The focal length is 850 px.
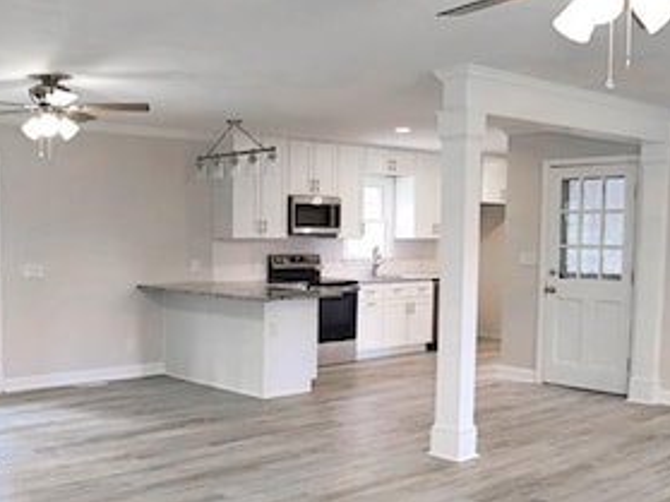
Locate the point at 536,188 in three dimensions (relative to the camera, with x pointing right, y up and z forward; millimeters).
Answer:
(1852, 570, 8092)

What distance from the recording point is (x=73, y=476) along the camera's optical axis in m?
4.73

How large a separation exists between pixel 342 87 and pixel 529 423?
111 inches

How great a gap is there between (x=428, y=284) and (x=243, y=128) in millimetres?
3248

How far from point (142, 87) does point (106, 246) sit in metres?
2.44

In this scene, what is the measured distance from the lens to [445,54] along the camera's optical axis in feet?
15.5

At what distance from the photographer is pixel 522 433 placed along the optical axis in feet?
19.8

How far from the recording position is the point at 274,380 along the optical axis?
722 centimetres

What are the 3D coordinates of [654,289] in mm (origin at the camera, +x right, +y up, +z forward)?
(2617, -328, 7244)

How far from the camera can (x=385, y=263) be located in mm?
10573

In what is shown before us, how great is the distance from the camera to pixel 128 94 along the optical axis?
6.17 m

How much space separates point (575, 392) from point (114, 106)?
4693mm

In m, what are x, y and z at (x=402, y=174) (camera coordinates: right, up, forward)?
(0.78, 0.91, 10.34)

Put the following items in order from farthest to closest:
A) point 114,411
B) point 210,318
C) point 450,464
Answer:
1. point 210,318
2. point 114,411
3. point 450,464

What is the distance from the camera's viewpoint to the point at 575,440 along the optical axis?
5.89m

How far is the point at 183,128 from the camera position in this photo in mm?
8042

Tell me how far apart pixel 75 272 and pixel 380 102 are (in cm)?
322

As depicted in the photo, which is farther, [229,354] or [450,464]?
[229,354]

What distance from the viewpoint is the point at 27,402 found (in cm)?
676

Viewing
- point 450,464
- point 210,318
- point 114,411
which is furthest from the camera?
point 210,318

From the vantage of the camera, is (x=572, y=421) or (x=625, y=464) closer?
(x=625, y=464)

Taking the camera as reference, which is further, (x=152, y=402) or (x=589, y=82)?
(x=152, y=402)

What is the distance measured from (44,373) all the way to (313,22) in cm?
477
